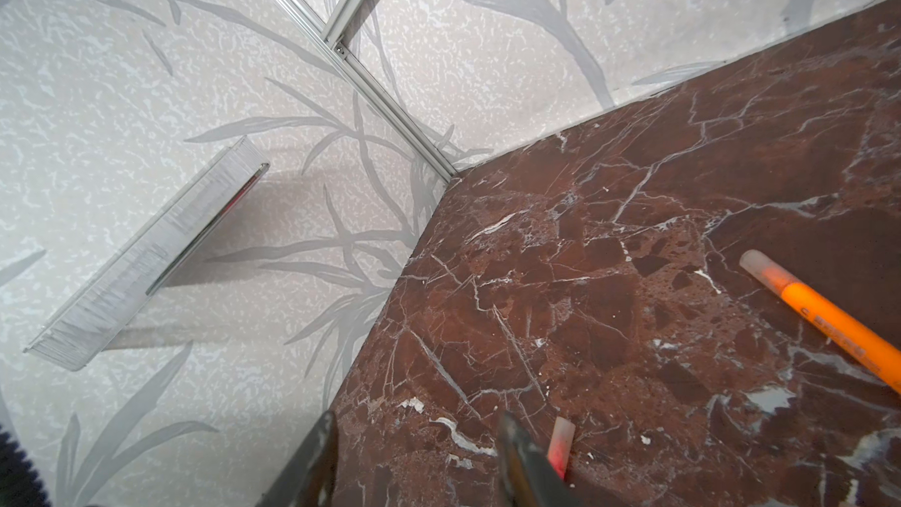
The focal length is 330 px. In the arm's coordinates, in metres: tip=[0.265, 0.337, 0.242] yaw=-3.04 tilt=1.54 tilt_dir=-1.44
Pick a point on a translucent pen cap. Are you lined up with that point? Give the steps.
Translucent pen cap: at (757, 264)
Where the gripper would land if it went straight down: below the picture
Error right in the picture ≈ 0.150 m
Error up in the picture ≈ 0.147 m
Picture right, in the arm's axes = (cos(yaw), sin(yaw)) = (cos(-3.04), sin(-3.04)) = (-0.995, -0.101)
Picture up, in the arm's axes = (-sin(yaw), cos(yaw)) = (0.101, -0.995)
Move = error right * picture right + error up * picture up = 0.150 * (-0.995, -0.101) + 0.147 * (0.101, -0.995) = (-0.134, -0.161) m
New position = tip + move = (0.265, 0.337) + (-0.134, -0.161) = (0.131, 0.176) m
Distance to move = sqrt((-0.134)^2 + (-0.161)^2) = 0.209 m
Lined up (within 0.02 m)? 0.209 >= 0.02, so no
